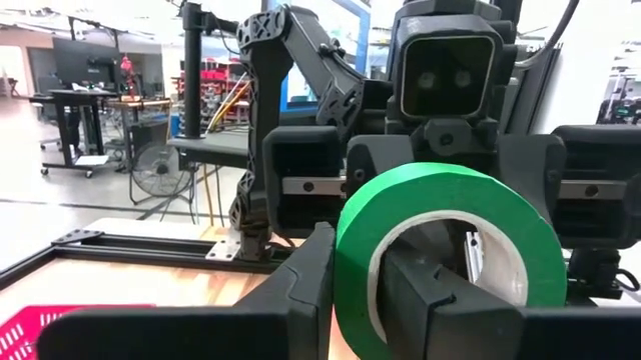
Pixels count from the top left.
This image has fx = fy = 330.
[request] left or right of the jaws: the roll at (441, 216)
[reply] right
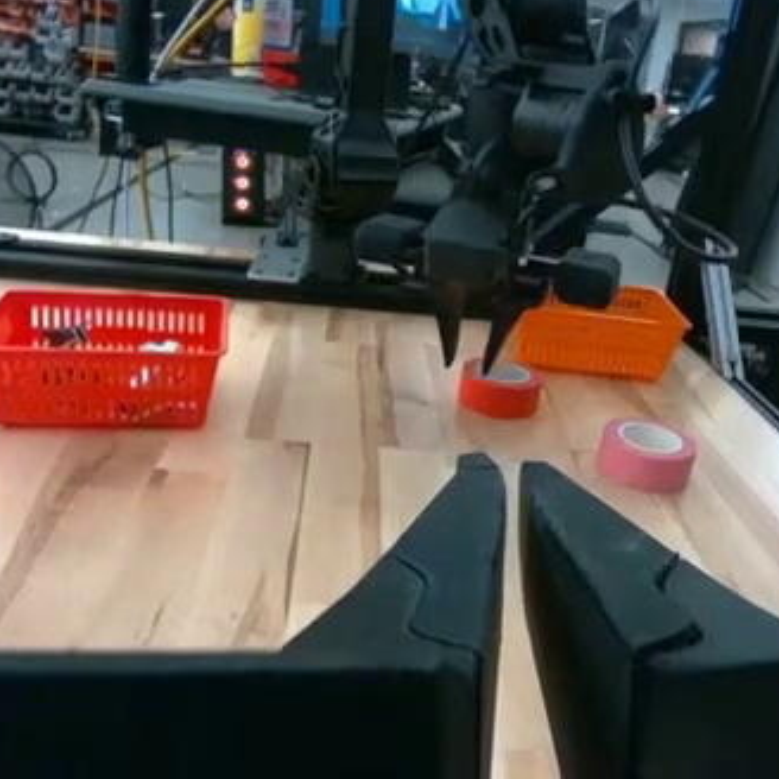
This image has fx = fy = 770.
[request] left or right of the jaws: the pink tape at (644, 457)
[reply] right
